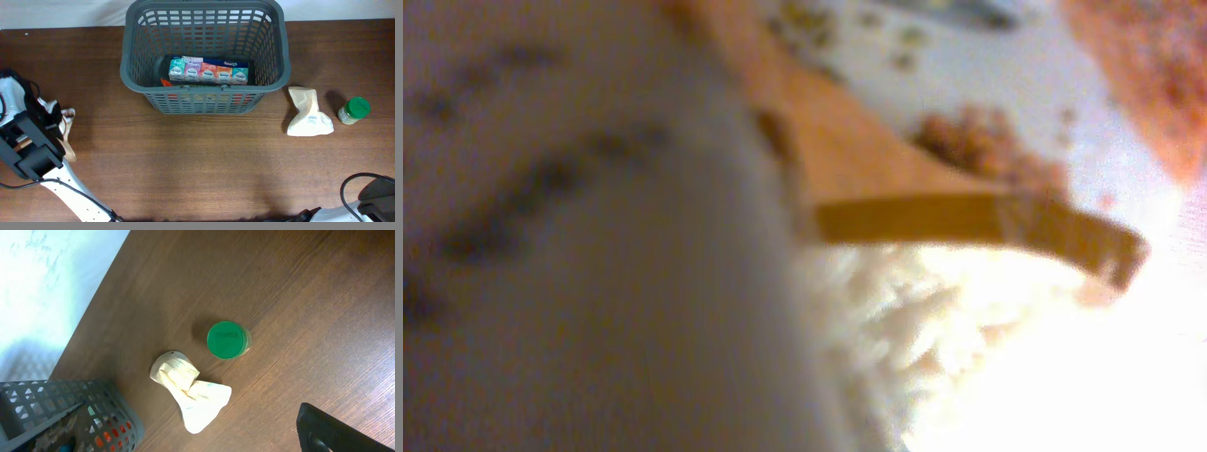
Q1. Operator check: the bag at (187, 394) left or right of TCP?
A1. Left

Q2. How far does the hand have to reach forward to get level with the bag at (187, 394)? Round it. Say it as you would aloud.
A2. Twenty-five centimetres

